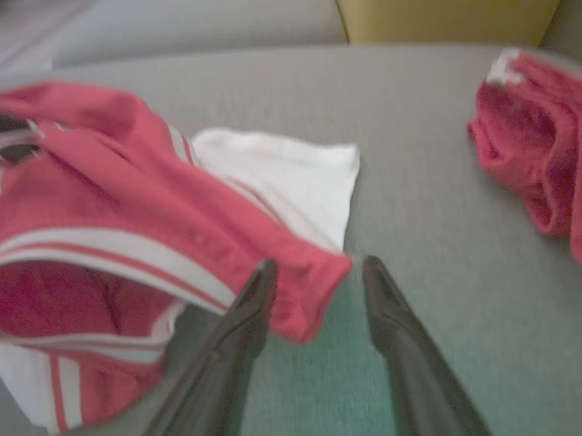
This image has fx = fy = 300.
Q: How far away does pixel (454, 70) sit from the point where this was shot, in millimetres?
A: 300
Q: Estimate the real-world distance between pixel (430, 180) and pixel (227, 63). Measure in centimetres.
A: 25.2
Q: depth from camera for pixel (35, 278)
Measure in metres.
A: 0.126
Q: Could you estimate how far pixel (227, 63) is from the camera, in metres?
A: 0.334
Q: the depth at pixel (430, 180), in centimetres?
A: 19.9
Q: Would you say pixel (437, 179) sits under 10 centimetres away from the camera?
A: No.
